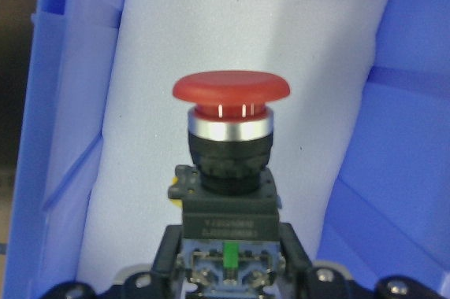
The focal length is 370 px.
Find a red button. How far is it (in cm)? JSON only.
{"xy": [230, 94], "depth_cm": 12.3}
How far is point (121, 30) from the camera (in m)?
0.248
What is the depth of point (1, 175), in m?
0.267
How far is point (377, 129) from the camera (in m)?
0.246
